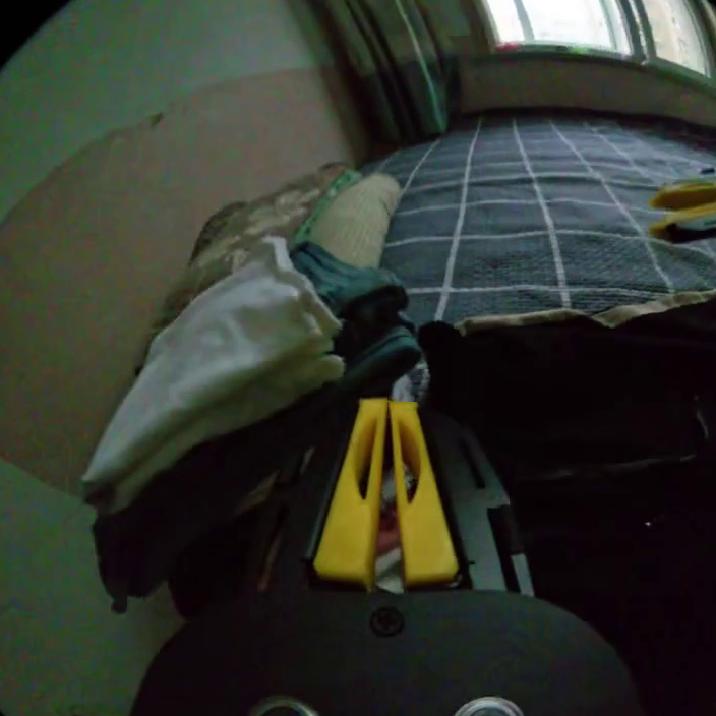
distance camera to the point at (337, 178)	795 millimeters
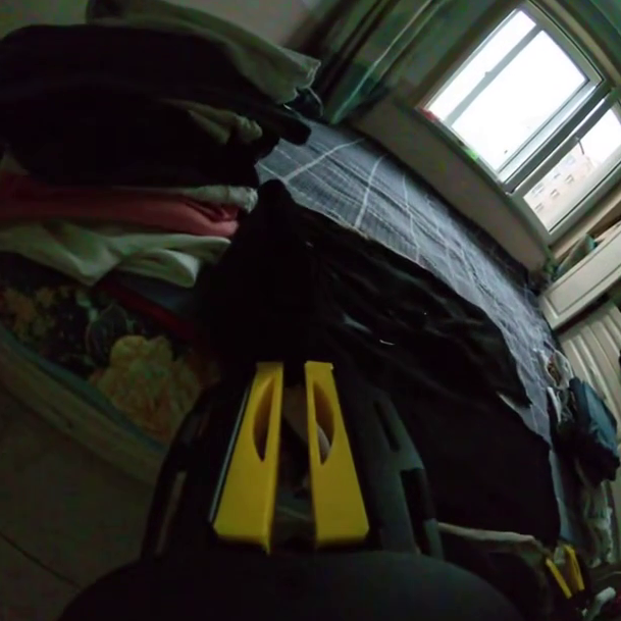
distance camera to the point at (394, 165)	2353 millimeters
